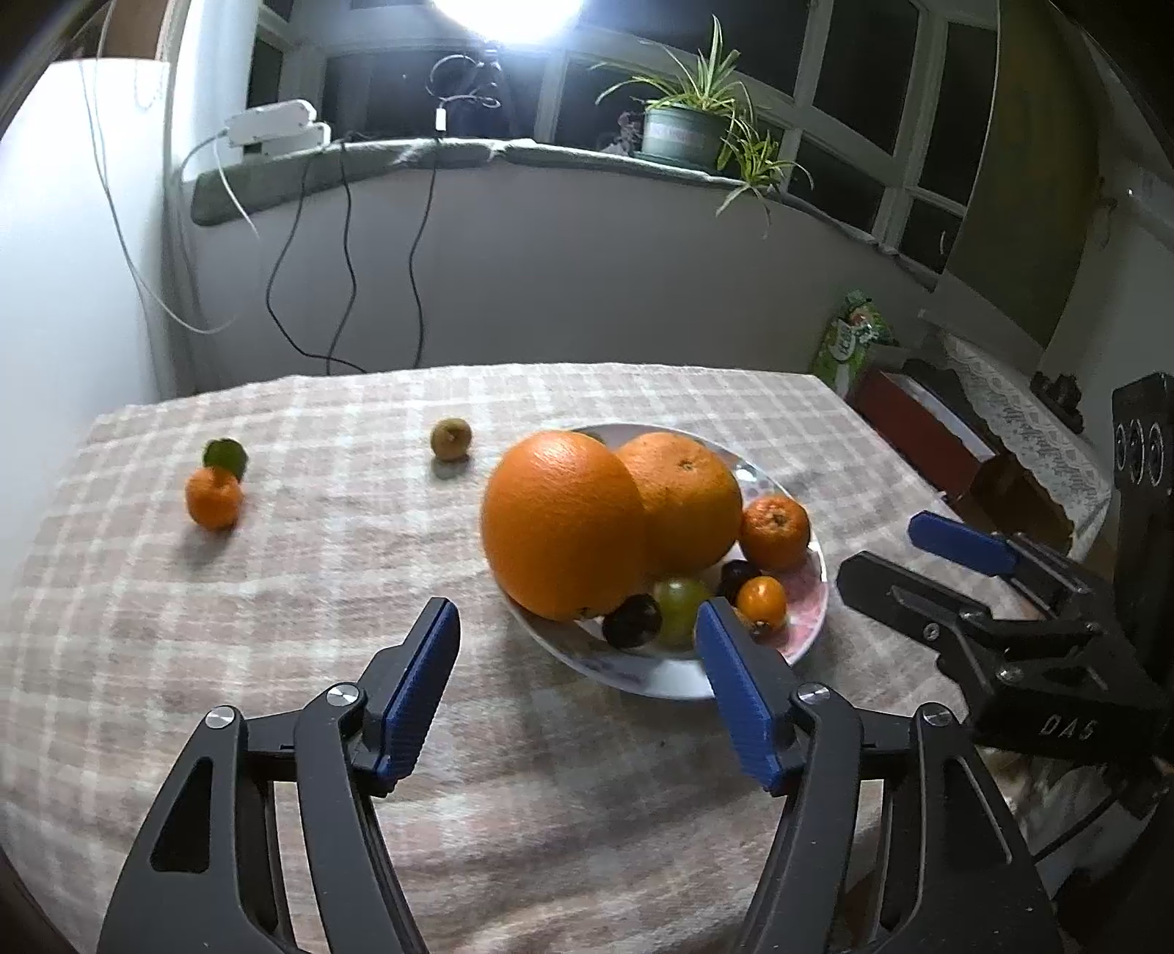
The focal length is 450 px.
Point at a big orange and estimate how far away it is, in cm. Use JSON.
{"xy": [560, 508], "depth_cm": 15.0}
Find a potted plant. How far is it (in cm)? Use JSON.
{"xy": [690, 120], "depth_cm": 51.5}
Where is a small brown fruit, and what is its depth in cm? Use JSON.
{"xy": [450, 435], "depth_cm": 26.9}
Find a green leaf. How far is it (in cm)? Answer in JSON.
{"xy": [221, 452], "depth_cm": 20.5}
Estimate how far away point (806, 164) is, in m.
1.230
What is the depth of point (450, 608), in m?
0.111
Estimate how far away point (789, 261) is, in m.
0.692
